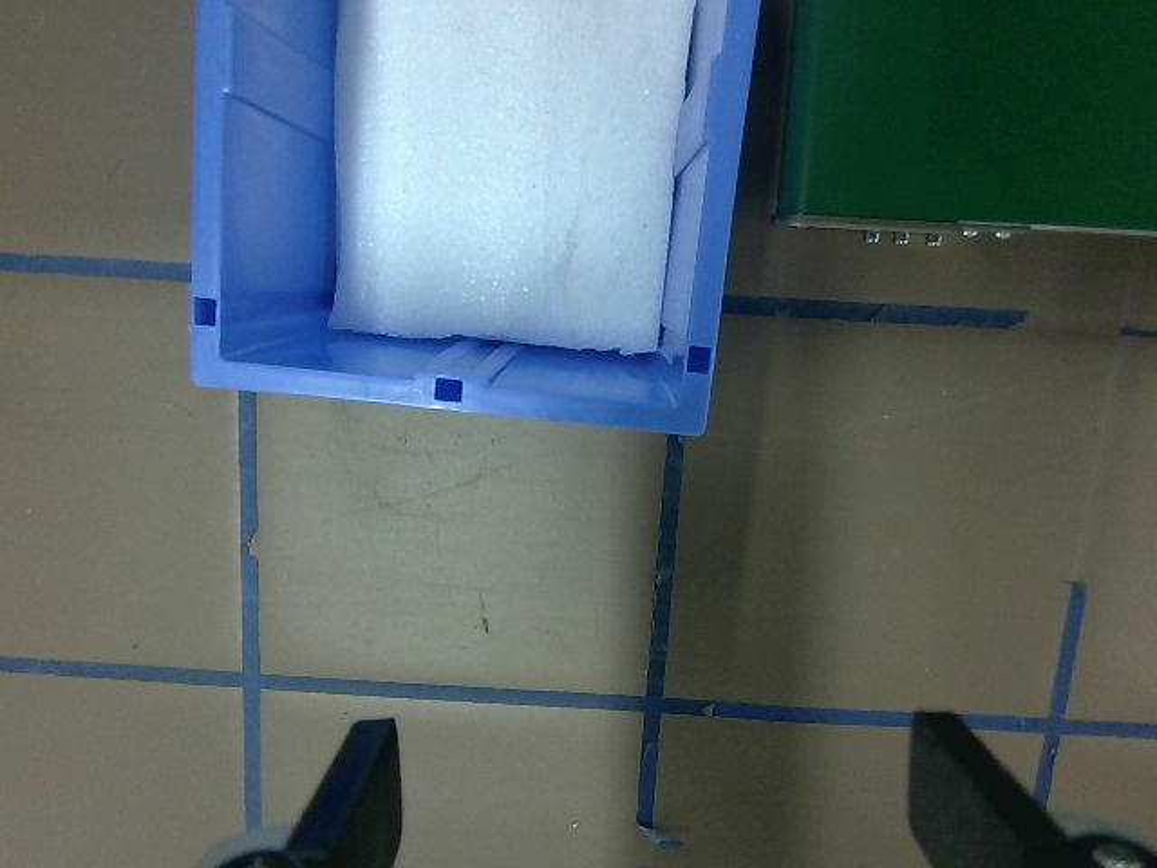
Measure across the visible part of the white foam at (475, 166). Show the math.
Real span ≈ 16.3 cm
Opposite edges: (336, 160), (672, 176)
Span in the image = sqrt((672 - 336)^2 + (176 - 160)^2) = 336 px
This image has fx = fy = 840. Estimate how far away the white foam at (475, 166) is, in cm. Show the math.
Distance = focal length * real span / span in the image = 840 * 16.3 / 336 = 40.8 cm
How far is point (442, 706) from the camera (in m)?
0.497
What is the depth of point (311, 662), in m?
0.492
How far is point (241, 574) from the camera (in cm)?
48.2
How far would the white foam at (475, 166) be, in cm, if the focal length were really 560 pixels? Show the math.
Distance = focal length * real span / span in the image = 560 * 16.3 / 336 = 27.2 cm
